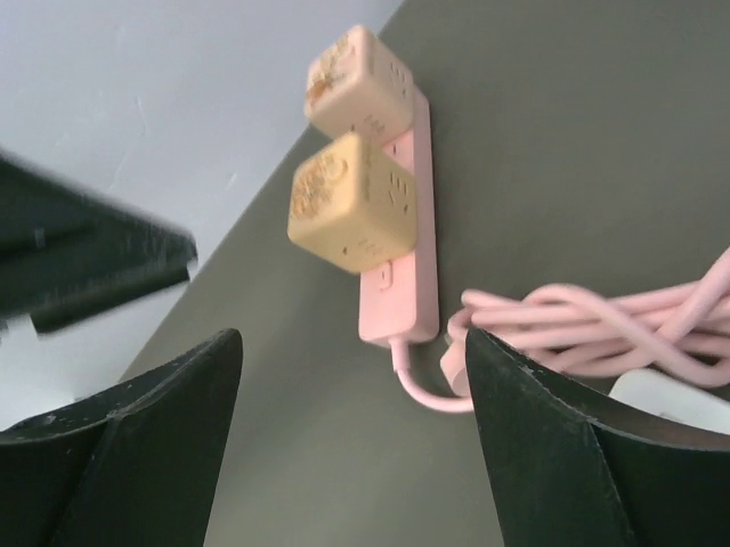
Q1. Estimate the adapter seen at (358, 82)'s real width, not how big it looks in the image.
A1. Maybe 0.076 m.

